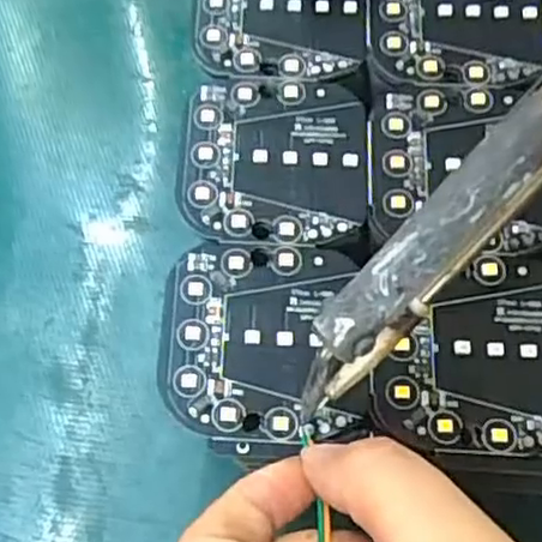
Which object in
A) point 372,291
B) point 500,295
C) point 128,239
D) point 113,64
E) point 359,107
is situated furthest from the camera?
point 113,64

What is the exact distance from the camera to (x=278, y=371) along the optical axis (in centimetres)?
19.7

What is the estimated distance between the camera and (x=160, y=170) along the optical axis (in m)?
0.281

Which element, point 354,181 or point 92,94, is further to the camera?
point 92,94

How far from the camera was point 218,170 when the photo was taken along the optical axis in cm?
21.8

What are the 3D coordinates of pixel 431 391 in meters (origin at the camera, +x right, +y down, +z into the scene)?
(0.041, 0.031, 0.196)

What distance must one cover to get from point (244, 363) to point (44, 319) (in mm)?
93

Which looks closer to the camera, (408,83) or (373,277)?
(373,277)

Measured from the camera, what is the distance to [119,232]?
0.890 ft

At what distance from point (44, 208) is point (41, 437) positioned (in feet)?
0.275

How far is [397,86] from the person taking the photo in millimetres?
233

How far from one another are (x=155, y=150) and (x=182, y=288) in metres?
0.097

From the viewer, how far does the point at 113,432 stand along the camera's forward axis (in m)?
0.242

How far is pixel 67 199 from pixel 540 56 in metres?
0.162

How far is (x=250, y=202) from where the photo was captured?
0.214 metres

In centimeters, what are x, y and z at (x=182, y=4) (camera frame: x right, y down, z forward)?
(-3.5, -10.6, 31.0)

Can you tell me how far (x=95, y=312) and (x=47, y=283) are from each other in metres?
0.020

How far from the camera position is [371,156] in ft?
0.732

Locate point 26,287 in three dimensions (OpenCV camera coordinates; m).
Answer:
(-0.085, 0.006, 0.260)

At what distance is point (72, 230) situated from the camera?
10.63 inches

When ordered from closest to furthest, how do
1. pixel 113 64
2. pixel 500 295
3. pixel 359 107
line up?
pixel 500 295
pixel 359 107
pixel 113 64

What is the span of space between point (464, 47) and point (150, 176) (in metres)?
0.114

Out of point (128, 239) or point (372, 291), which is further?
point (128, 239)
